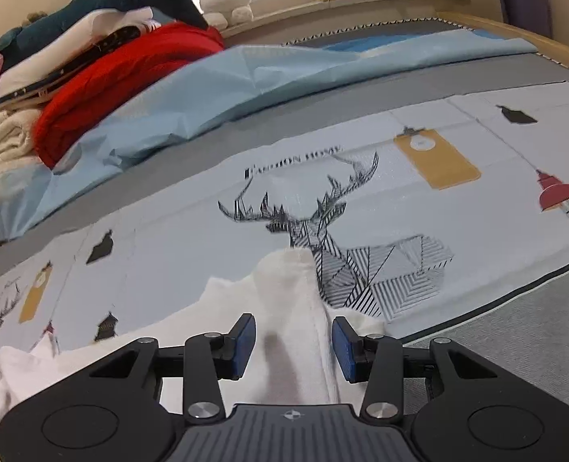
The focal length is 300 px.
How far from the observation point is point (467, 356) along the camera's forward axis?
7.2 centimetres

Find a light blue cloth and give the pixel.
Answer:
[224, 89]

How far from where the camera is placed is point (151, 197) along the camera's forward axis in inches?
17.05

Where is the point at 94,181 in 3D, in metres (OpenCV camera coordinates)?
(-0.433, -0.119, 0.591)

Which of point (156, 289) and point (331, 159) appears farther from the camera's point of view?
point (331, 159)

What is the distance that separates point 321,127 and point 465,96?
0.232 m

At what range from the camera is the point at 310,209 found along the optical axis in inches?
11.40

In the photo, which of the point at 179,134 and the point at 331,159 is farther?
the point at 179,134

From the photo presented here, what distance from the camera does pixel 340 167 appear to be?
326 mm

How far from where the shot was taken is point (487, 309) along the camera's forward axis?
0.162m

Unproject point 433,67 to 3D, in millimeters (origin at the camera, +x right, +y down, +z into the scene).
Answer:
(293, -332, 489)

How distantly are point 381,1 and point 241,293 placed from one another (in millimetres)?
1217

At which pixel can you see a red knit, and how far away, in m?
(126,77), 0.545 m

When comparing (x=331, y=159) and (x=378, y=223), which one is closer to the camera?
(x=378, y=223)

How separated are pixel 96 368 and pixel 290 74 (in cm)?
56.0

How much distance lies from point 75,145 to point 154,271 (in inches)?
22.20

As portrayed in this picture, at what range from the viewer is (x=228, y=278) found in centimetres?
25.9

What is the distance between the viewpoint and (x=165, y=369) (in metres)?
0.083

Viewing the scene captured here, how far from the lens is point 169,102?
1.825ft
